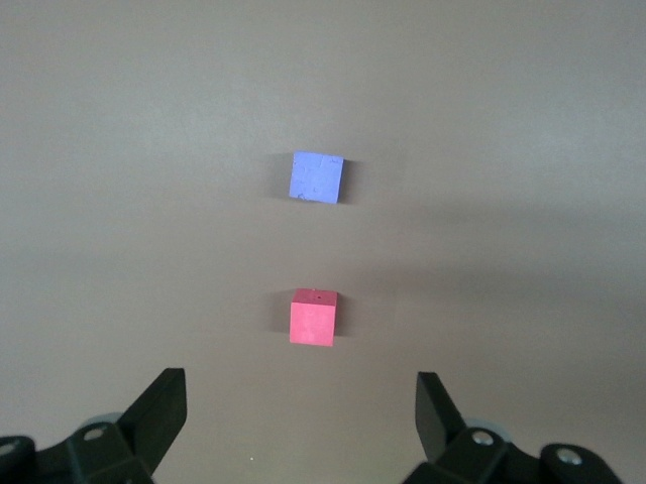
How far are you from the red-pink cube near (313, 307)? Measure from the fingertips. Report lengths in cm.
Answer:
36.2 centimeters
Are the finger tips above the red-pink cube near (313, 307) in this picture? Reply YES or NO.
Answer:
NO
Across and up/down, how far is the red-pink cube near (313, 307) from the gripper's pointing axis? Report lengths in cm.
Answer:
left 0.7 centimeters; down 5.1 centimeters
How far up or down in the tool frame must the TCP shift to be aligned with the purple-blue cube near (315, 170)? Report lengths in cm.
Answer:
up 12.7 centimeters
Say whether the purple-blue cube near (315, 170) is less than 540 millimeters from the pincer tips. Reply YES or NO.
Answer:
YES
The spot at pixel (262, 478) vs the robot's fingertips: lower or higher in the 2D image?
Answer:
lower
